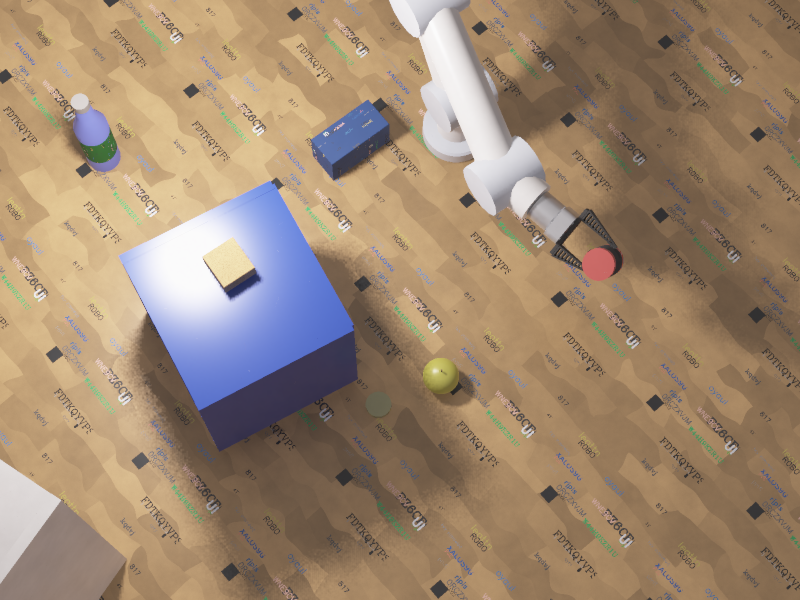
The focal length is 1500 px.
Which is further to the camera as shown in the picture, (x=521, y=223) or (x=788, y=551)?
(x=521, y=223)

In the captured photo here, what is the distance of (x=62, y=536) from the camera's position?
6.934 ft

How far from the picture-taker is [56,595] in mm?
2256

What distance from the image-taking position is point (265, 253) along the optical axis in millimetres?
2382

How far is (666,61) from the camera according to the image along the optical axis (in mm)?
2818

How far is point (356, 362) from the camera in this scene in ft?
8.264

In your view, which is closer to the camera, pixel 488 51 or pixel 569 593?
pixel 569 593

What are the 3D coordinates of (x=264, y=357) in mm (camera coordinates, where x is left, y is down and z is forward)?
(210, 89, 2328)

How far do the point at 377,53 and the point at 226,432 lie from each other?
2.610 feet

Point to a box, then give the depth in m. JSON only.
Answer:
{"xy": [229, 264], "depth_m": 2.346}

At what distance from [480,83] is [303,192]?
44.8 cm

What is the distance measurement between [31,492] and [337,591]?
666mm

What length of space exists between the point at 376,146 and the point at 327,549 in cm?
73.6

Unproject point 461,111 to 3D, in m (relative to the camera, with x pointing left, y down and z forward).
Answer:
(-0.100, -0.308, 2.451)

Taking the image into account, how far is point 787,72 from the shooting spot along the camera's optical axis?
110.71 inches

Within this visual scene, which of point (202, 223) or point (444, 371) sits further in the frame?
point (444, 371)

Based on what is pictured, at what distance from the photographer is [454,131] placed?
268.1 centimetres

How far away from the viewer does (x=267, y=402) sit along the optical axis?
8.063 ft
